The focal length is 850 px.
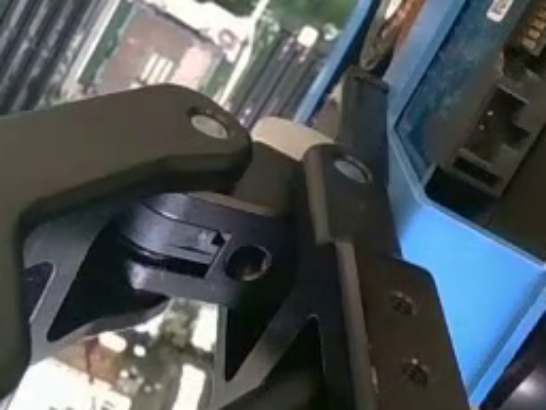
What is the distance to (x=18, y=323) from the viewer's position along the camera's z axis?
0.246 feet

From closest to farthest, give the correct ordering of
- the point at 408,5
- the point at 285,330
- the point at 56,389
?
the point at 285,330 < the point at 408,5 < the point at 56,389

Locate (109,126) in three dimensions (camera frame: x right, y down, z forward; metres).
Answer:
(-0.019, -0.009, 0.104)

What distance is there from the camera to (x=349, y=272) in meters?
0.09

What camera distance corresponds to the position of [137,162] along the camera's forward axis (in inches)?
3.91

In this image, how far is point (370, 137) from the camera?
139 millimetres

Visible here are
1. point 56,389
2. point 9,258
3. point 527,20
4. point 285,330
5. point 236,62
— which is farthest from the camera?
point 56,389

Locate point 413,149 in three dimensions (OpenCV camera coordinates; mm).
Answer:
(24, -10, 145)

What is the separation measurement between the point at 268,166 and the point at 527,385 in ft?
0.16

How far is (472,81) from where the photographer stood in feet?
0.45

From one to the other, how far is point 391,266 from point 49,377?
19.85 inches

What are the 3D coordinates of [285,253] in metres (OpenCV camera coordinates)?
(0.002, 0.006, 0.114)

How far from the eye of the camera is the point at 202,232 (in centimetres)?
10.9

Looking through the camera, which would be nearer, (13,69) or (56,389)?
(13,69)

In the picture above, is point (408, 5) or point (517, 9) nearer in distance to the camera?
point (517, 9)

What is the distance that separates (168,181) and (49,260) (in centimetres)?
1.6

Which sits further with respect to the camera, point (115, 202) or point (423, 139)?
point (423, 139)

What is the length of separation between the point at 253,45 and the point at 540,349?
36.8 cm

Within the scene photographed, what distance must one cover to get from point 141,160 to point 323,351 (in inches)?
1.22

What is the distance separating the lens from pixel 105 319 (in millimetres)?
104

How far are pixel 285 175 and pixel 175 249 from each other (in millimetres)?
20

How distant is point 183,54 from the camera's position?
0.47m

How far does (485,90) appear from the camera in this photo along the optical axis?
130 millimetres
